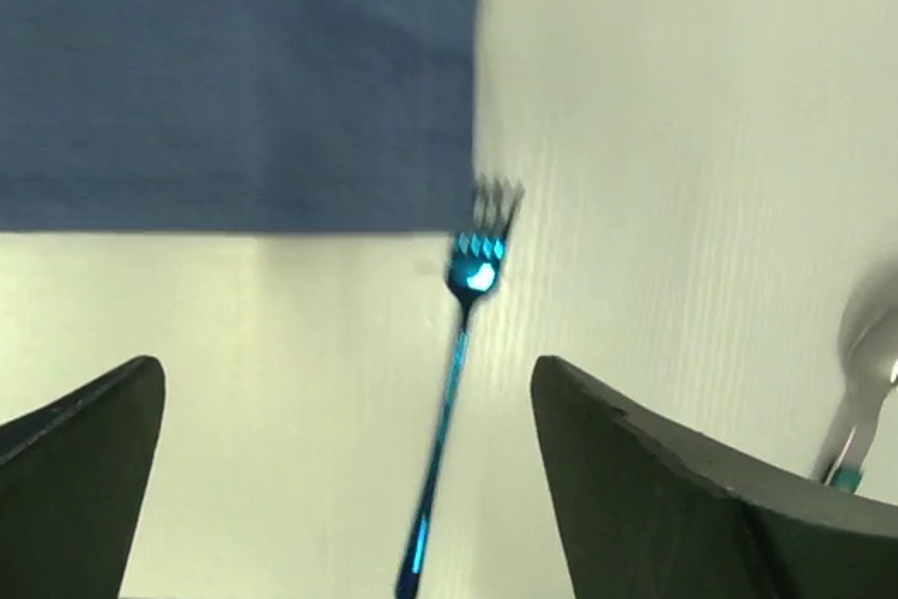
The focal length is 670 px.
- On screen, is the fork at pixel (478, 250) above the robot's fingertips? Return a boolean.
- true
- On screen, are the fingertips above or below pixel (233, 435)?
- above
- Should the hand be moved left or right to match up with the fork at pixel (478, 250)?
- right
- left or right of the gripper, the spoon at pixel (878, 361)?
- right
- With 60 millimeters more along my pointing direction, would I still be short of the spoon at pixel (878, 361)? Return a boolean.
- true
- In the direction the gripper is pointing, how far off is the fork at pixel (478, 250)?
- 11.5 centimeters
